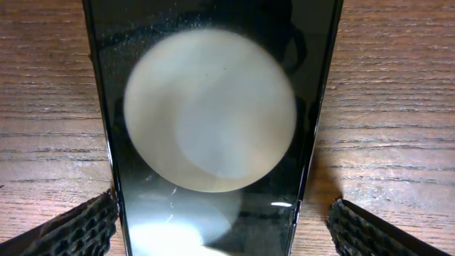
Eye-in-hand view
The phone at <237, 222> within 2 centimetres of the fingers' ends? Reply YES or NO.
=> YES
